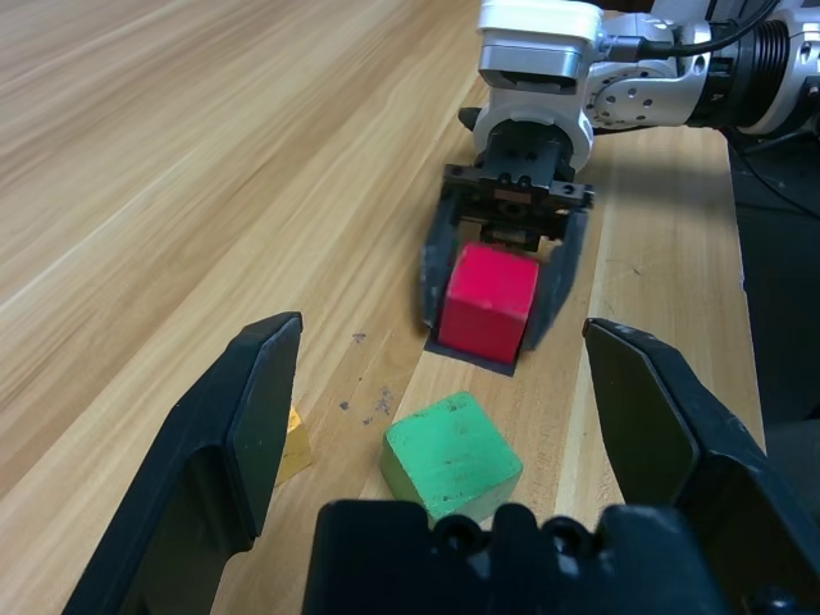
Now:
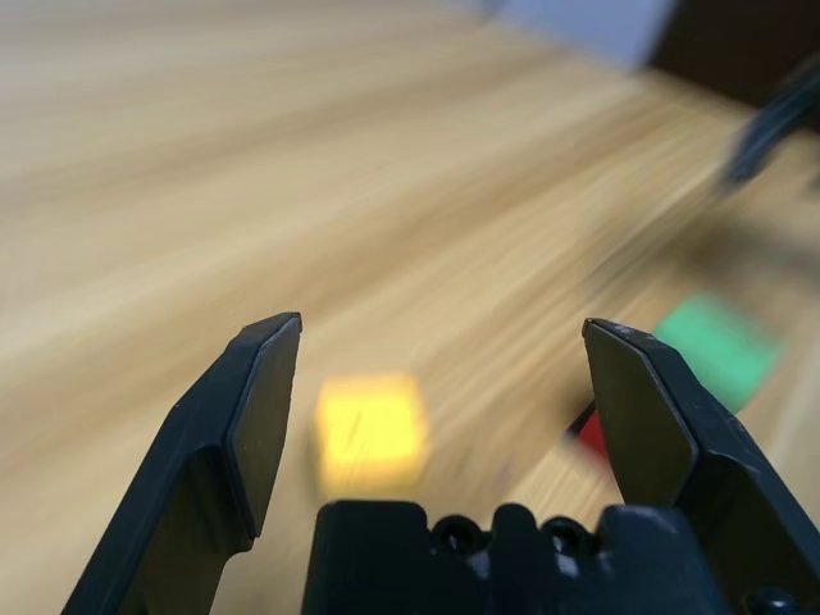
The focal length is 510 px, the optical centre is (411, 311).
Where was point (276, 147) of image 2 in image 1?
[34, 166]
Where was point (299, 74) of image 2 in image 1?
[34, 74]
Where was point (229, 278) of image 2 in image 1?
[26, 324]
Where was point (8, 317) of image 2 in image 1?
out of view
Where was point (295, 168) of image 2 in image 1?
[64, 182]
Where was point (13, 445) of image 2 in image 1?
out of view
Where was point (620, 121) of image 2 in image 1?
[393, 35]
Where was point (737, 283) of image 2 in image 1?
hidden
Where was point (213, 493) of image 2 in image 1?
on the gripper
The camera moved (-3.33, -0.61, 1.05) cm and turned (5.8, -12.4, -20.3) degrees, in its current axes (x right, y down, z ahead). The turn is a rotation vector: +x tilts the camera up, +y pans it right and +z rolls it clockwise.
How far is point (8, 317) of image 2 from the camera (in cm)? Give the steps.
Match in image 1: out of view, so can't triangulate
Depth by eye ≈ 25.6 cm
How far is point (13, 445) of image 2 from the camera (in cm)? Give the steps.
Match in image 1: out of view, so can't triangulate
Depth by eye ≈ 20.8 cm
